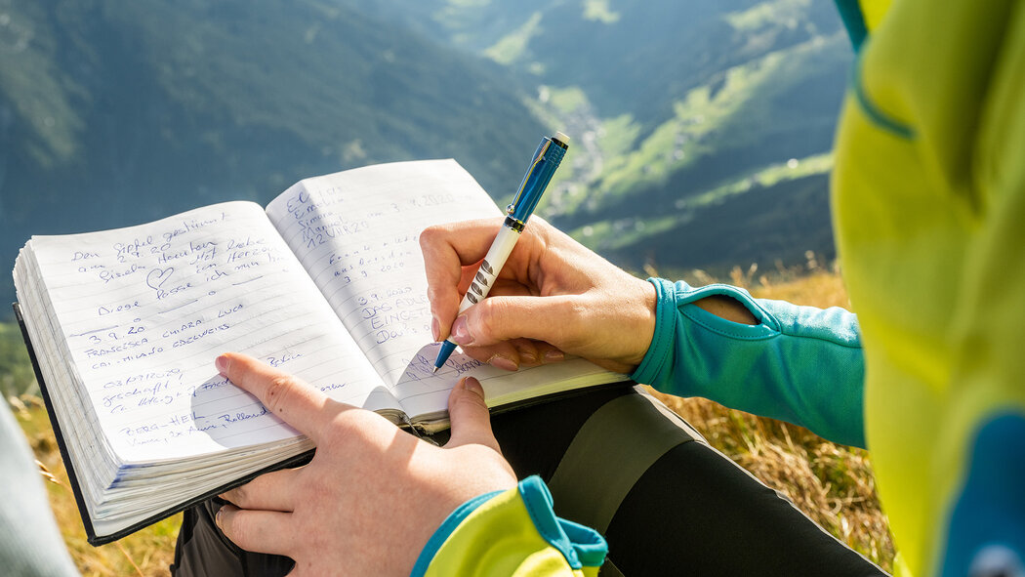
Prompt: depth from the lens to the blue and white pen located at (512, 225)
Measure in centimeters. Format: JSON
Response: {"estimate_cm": 43.7}

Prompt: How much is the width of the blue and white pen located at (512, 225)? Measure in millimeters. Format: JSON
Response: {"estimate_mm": 10}

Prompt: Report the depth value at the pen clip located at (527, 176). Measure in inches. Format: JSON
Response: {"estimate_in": 16.9}

